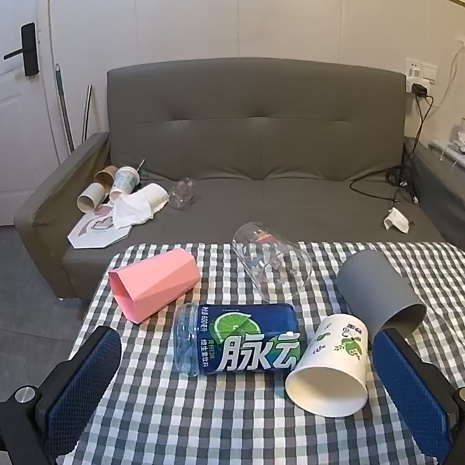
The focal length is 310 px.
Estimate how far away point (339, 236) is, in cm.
81.8
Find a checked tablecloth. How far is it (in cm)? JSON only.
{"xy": [236, 449], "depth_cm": 21.9}
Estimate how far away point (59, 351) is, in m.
0.834
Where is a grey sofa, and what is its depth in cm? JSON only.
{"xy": [257, 150], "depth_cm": 107.3}
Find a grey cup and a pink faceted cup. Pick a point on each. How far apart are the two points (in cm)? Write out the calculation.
Grey cup: pixel (381, 292), depth ≈ 28.8 cm
Pink faceted cup: pixel (152, 282), depth ≈ 31.7 cm
Difference in the image plane ≈ 23.8 cm
Depth difference = 31.7 - 28.8 = 2.9 cm
Total distance = √(difference in the image plane² + depth difference²) = √(23.8² + 2.9²) = 24.0 cm
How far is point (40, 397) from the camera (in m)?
0.061
